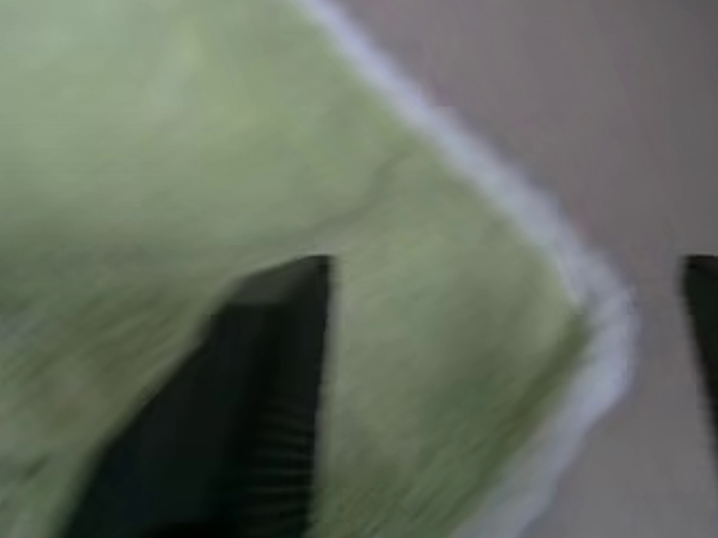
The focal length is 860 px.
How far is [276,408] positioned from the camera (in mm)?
76

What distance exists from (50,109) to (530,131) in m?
0.094

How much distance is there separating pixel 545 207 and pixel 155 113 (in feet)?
0.256

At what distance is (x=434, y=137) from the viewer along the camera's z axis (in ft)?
0.554

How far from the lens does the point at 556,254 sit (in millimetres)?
153

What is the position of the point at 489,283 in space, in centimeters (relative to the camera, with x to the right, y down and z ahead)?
(2.3, 0.2, 15.2)

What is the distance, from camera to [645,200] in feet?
0.540

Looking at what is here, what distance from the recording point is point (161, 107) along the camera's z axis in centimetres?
17.0

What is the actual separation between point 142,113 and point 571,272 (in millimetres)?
88

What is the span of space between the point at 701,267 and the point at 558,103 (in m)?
0.084

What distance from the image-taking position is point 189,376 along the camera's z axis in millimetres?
74

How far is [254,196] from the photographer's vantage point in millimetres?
161

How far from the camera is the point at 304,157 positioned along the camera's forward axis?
0.166 m

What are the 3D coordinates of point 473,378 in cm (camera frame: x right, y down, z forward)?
(1.9, 1.8, 14.2)

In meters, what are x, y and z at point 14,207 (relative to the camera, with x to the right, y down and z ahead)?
(-0.062, -0.011, 0.158)

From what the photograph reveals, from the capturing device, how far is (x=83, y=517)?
6.5 centimetres

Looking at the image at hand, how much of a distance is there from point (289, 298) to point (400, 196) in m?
0.081

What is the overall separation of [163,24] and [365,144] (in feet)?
0.168
